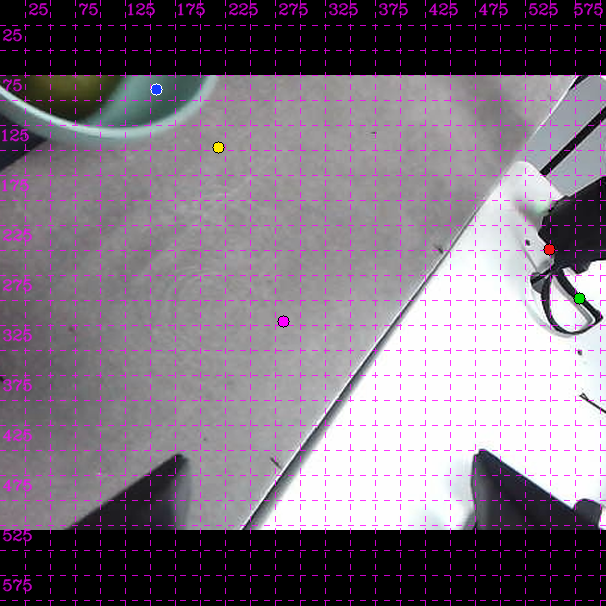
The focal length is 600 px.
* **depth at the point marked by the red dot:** 53.4cm.
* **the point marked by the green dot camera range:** 52.5cm.
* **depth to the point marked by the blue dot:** 36.7cm.
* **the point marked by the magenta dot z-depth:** 40.4cm.
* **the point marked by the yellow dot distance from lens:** 42.5cm.
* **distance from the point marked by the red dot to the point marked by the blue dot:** 35.6cm.
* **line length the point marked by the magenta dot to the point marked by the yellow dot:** 12.9cm.
